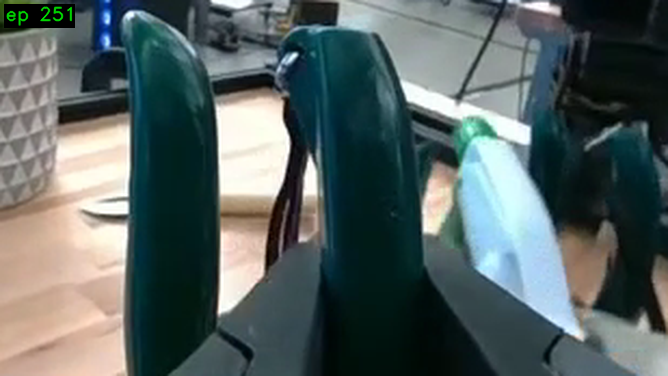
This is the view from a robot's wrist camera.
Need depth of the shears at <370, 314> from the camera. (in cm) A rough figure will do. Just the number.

9

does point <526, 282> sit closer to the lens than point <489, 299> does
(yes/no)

No.

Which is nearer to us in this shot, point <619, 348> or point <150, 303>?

point <150, 303>

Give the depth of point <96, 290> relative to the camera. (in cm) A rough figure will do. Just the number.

43

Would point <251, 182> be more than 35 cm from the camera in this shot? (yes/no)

Yes.

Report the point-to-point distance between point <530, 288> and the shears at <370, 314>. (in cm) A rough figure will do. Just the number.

13

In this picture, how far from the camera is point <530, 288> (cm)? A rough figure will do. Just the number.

21

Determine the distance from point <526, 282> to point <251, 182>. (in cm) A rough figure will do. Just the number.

41

